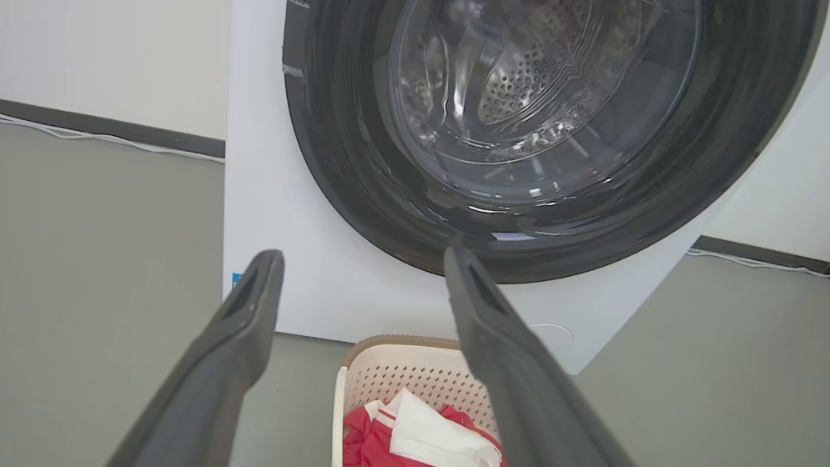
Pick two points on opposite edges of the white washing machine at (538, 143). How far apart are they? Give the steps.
Actual size ~ 55.9 cm
Edges: (228, 143), (767, 143)
Size in the image = 767 - 228 = 539 px
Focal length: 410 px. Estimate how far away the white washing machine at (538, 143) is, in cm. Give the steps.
Depth = focal length * actual size / size in the image = 410 * 55.9 / 539 = 42.5 cm
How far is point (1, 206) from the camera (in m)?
0.759
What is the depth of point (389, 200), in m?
0.466
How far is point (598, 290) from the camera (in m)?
0.571
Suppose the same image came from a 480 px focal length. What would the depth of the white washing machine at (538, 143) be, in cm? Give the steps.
Depth = focal length * actual size / size in the image = 480 * 55.9 / 539 = 49.8 cm
